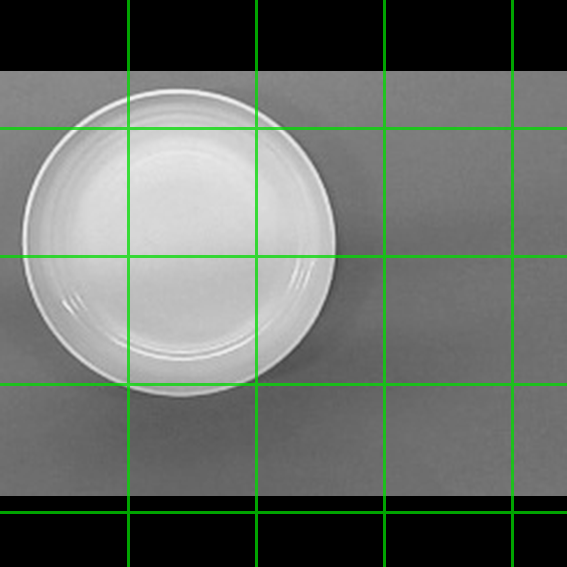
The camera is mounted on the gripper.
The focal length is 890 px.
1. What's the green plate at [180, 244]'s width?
Roughly 19.9 centimetres
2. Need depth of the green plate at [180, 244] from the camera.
Roughly 58.2 centimetres
